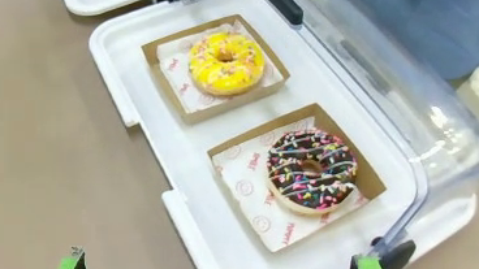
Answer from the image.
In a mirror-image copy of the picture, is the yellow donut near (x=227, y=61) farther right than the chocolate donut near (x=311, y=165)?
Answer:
Yes.
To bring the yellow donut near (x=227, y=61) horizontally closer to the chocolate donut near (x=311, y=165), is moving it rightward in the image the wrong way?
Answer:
No.
